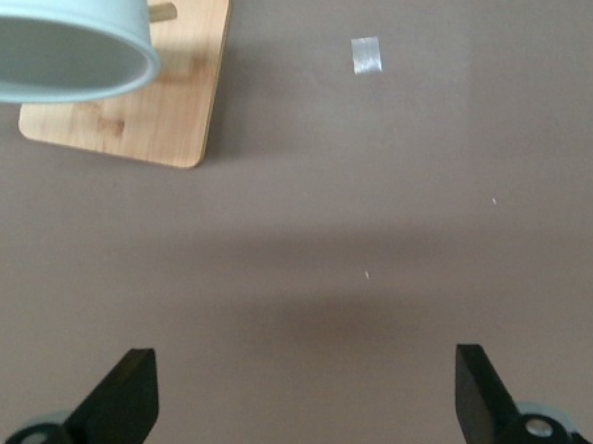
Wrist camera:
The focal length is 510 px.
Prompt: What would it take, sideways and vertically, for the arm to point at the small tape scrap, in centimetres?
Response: right: 3.1 / up: 14.1

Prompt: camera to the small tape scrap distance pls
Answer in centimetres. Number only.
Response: 45.0

